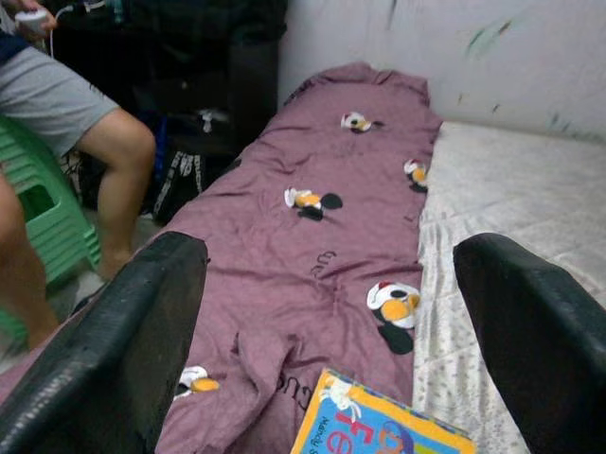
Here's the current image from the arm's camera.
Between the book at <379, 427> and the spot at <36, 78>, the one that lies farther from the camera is the spot at <36, 78>.
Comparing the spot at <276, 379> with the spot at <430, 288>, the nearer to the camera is the spot at <276, 379>.
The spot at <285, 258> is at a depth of 664 mm.
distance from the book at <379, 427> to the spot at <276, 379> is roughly 126 mm
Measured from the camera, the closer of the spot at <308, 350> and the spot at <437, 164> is the spot at <308, 350>.
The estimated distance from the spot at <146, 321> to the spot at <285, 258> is 601 mm.
